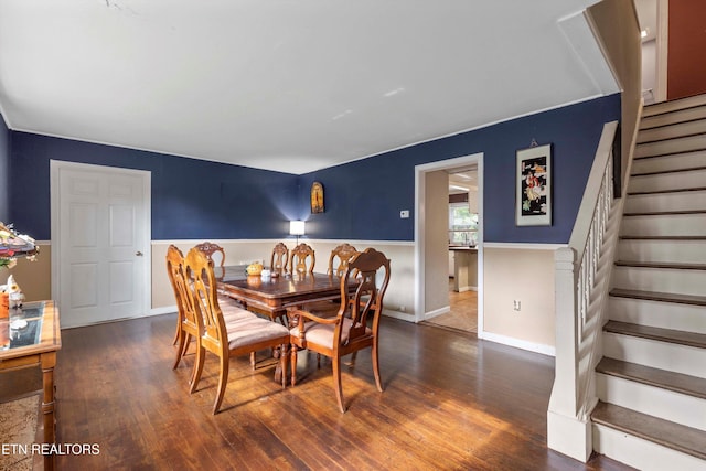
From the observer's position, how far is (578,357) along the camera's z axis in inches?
68.1

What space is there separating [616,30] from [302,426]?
3.65 meters

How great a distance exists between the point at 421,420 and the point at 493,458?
17.8 inches

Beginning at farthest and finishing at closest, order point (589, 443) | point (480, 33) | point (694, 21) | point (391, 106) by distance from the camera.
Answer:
1. point (694, 21)
2. point (391, 106)
3. point (480, 33)
4. point (589, 443)

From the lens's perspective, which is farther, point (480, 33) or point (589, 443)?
point (480, 33)

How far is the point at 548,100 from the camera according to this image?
3.02 meters

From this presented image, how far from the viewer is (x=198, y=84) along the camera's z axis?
8.68 ft

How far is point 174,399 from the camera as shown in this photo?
90.0 inches

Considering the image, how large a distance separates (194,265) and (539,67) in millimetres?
2820

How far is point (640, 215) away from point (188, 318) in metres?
3.64

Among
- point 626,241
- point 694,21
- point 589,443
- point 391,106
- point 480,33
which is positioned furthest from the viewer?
point 694,21

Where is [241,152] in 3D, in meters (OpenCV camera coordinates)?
(-1.65, -1.22, 4.84)

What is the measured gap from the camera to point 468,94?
286cm

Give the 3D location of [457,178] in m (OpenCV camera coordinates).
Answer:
(2.10, -1.16, 6.63)

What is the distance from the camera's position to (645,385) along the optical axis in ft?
5.52

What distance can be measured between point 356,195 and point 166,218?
288cm

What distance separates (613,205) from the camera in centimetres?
260

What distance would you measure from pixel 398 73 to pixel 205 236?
4066mm

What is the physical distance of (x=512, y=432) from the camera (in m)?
1.91

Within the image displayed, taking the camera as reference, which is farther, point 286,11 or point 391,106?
point 391,106

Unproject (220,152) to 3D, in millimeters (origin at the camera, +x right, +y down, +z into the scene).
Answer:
(-1959, -1220, 4848)

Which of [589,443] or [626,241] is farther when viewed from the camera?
[626,241]

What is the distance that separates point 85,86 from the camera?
8.79 ft
